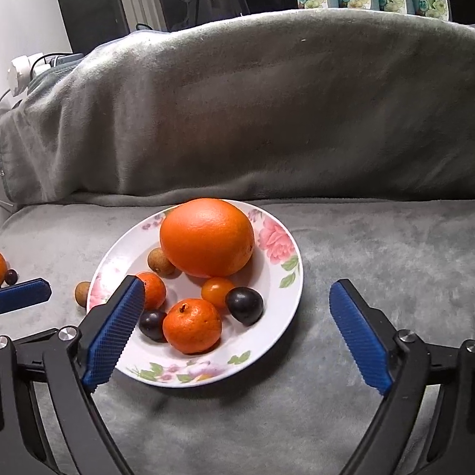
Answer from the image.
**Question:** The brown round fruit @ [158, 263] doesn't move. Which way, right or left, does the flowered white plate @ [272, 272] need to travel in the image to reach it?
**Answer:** left

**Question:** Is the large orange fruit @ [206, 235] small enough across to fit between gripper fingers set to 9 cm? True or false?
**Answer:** true

